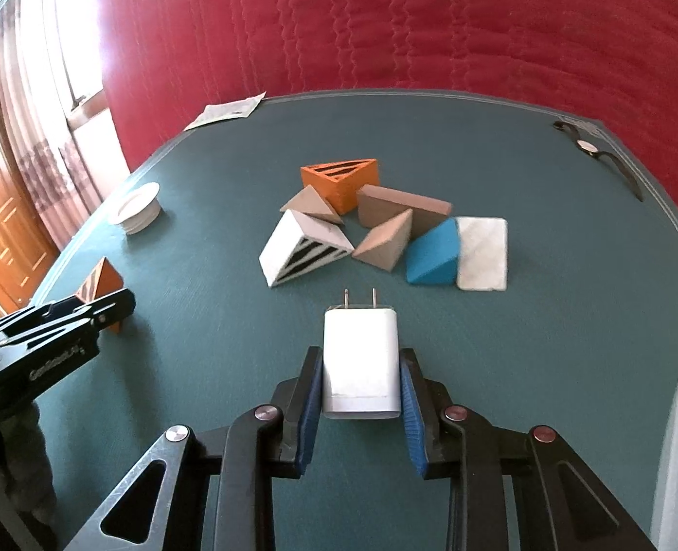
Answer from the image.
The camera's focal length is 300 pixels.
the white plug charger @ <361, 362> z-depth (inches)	4.2
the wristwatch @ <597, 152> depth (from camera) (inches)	9.7
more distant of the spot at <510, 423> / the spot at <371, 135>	spot at <371, 135>
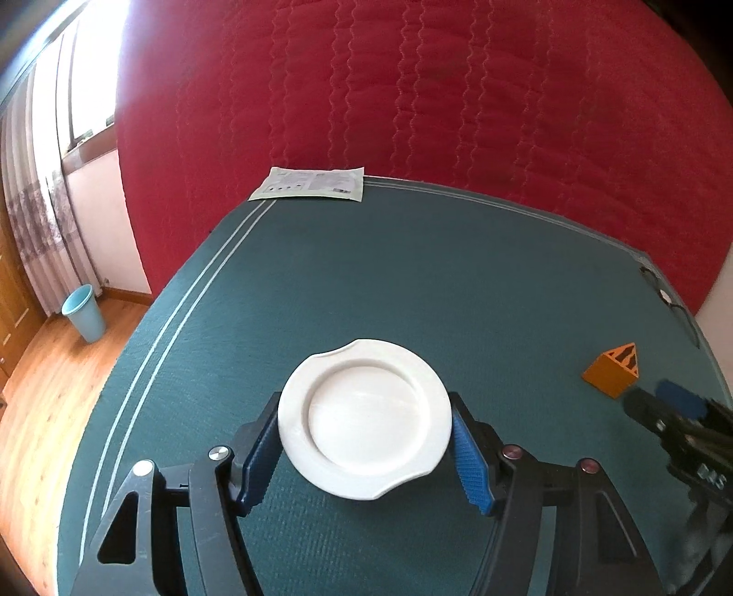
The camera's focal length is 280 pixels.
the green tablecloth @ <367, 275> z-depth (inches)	8.8
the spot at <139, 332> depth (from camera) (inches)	6.4
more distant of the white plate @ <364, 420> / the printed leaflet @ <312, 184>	printed leaflet
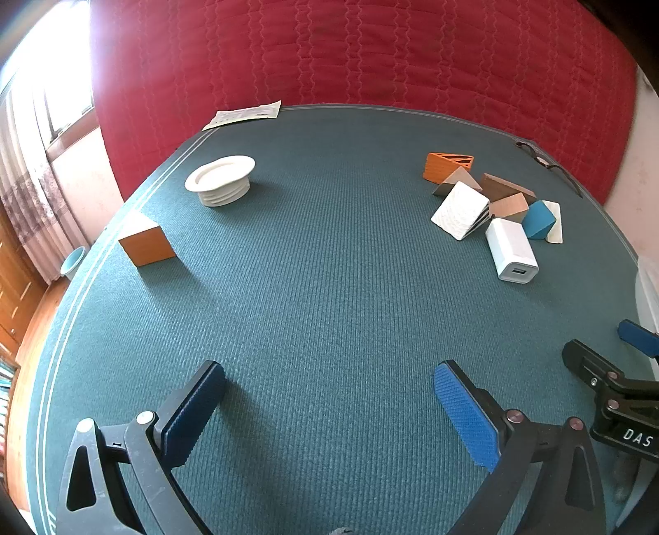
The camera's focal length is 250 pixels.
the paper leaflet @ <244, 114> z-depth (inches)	15.0
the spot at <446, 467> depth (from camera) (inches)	3.3
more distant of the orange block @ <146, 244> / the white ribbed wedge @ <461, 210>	white ribbed wedge
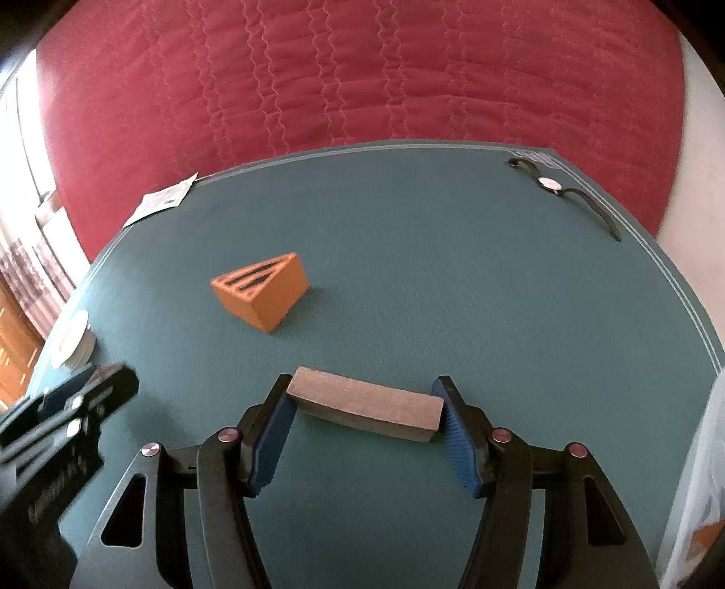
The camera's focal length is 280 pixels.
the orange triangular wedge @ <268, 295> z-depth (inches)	5.8
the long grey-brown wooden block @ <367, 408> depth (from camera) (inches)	3.9
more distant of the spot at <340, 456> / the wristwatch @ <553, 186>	wristwatch @ <553, 186>
